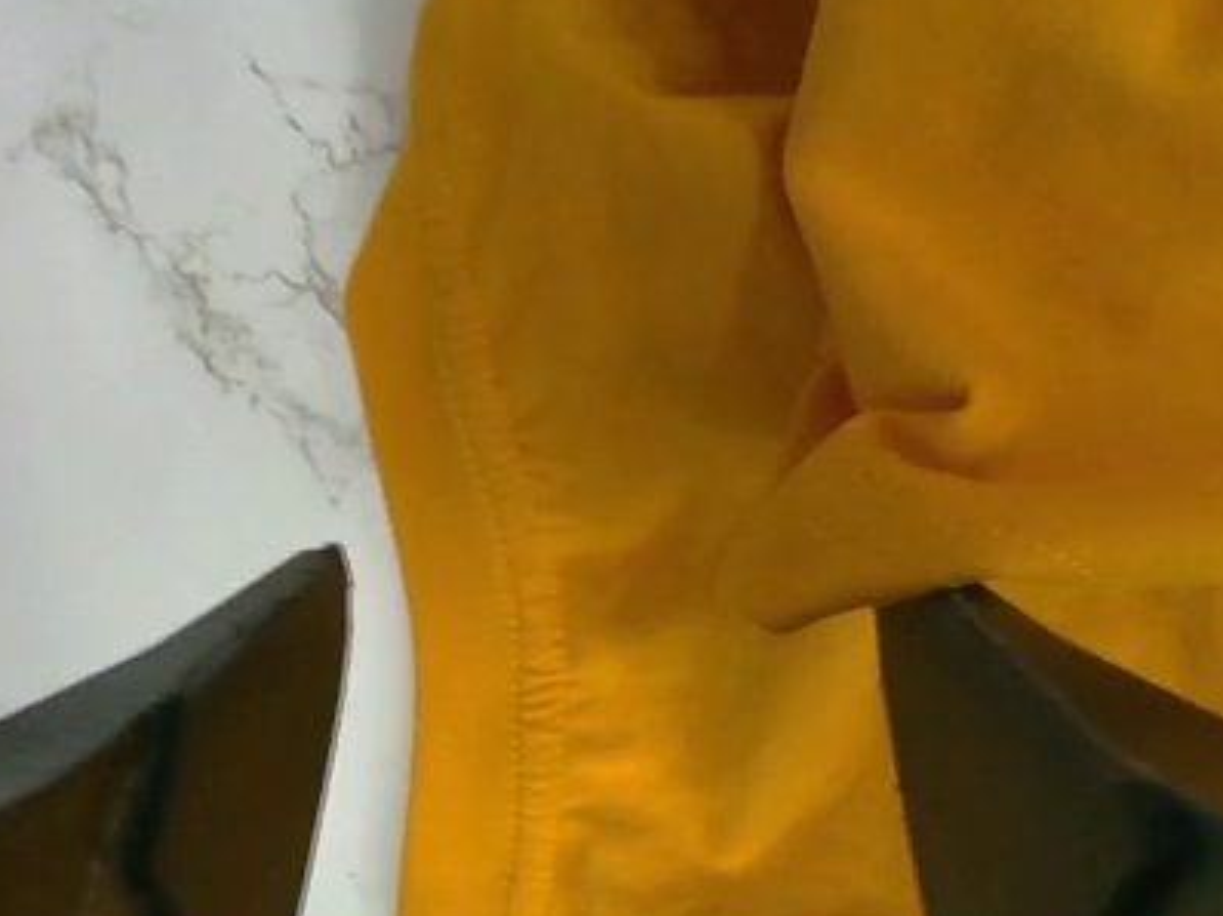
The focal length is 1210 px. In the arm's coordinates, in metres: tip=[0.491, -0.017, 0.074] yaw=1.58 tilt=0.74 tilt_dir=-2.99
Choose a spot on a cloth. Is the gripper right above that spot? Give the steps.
Cloth: pixel (997, 142)
Spot straight below the gripper: (644, 504)
Gap right in the picture ≈ 0.043 m
Gap up in the picture ≈ 0.051 m
Picture right, in the arm's axes = (cos(yaw), sin(yaw)) = (cos(1.58), sin(1.58)) = (-0.009, 1.000)
Picture up, in the arm's axes = (-sin(yaw), cos(yaw)) = (-1.000, -0.009)
Move = gap right × picture right + gap up × picture up = 0.043 × (-0.009, 1.000) + 0.051 × (-1.000, -0.009) = (-0.051, 0.043) m
New position = tip + move = (0.491, -0.017) + (-0.051, 0.043) = (0.440, 0.026) m
Distance to move = √((-0.051)² + 0.043²) = 0.067 m
Lined up (within 0.02 m)? 0.067 ≥ 0.02, so no
